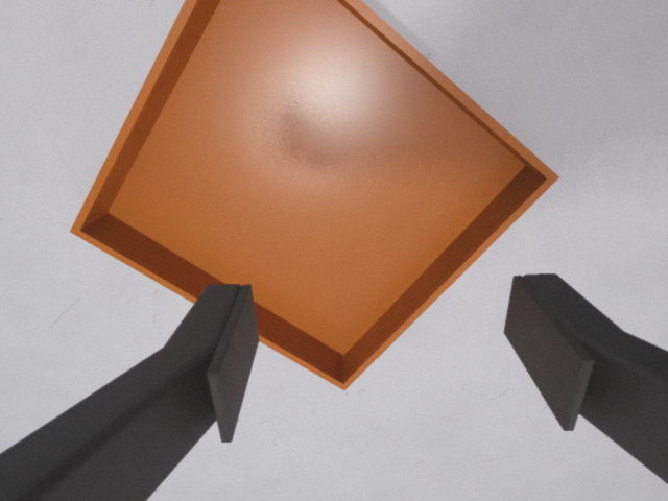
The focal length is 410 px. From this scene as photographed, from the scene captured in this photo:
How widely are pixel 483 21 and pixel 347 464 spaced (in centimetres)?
32.7

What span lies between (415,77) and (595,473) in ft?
1.14

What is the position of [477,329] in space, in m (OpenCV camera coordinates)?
(0.098, 0.054, 0.274)

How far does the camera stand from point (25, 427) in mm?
326

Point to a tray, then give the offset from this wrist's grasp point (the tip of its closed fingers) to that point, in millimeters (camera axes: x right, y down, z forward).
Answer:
(307, 175), offset (-28, -57, 122)

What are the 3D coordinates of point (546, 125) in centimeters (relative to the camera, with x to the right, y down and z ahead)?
(11.4, -6.7, 21.6)

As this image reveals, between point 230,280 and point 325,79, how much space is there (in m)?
0.13

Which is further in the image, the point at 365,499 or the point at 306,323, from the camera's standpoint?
the point at 365,499

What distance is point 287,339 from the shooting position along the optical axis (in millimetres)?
257

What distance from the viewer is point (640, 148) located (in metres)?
0.22

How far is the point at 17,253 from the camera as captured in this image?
0.851ft

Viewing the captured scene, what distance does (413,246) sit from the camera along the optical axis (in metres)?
0.25

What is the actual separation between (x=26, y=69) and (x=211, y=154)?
0.330 ft

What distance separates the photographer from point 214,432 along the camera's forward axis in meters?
0.32

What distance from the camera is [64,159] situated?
233 mm

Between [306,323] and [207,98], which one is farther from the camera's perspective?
[306,323]

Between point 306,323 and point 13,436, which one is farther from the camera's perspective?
point 13,436

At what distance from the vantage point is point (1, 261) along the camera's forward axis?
0.26 m
